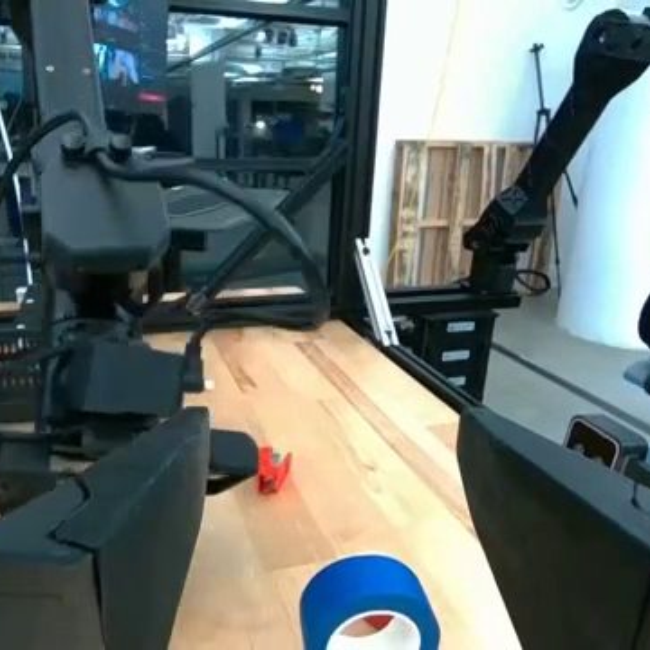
which way to nudge the arm for the blue tape roll, left or right
Reply in plain English. -> Right, no doubt.
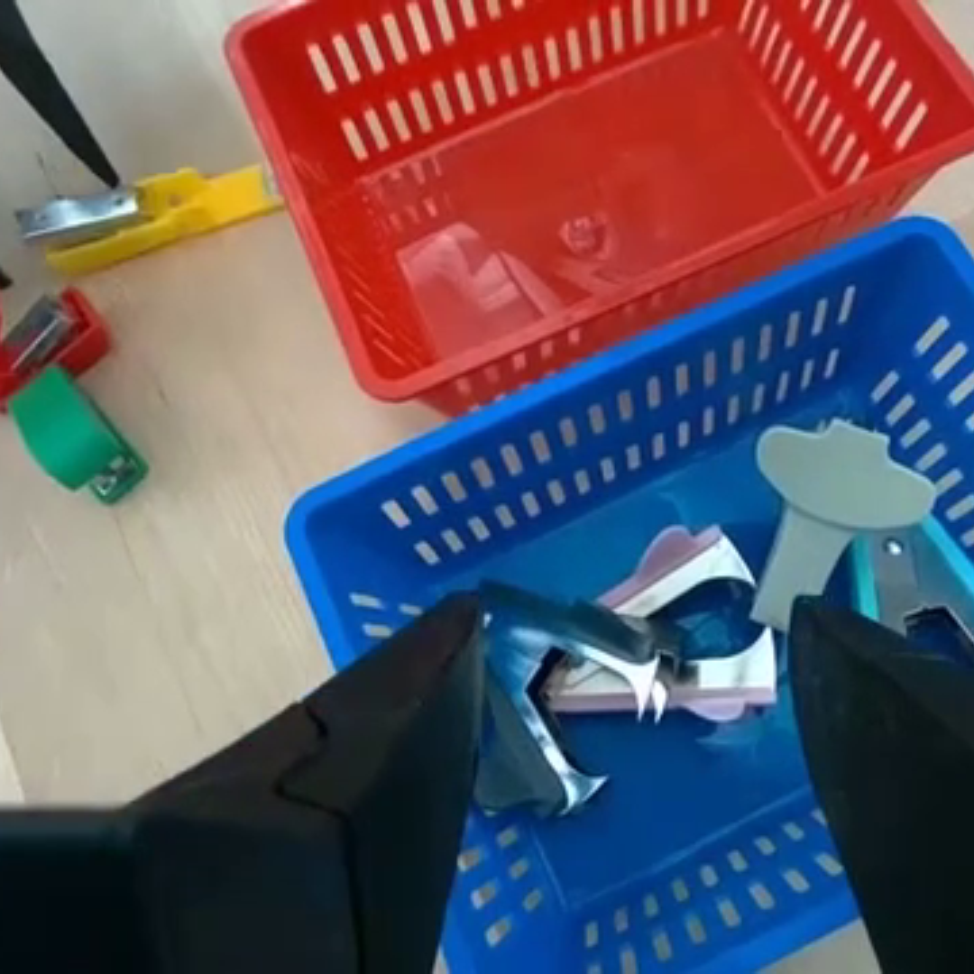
which way to nudge the arm for the blue basket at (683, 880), left or right
Reply in plain English. -> Right, no doubt.
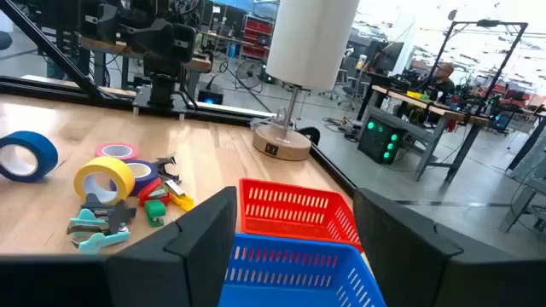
which way to nudge the arm for the blue tape roll at (20, 171), left or right
Reply in plain English. -> Left, no doubt.
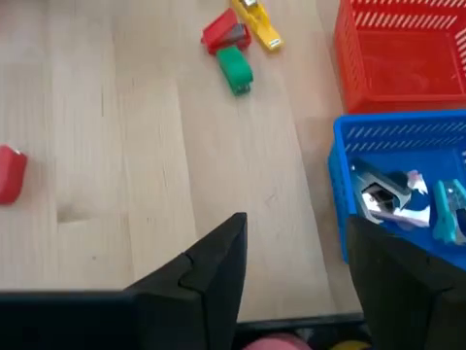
which way to nudge the arm for the blue basket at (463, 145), left or right
Reply in plain English. -> Right, no doubt.
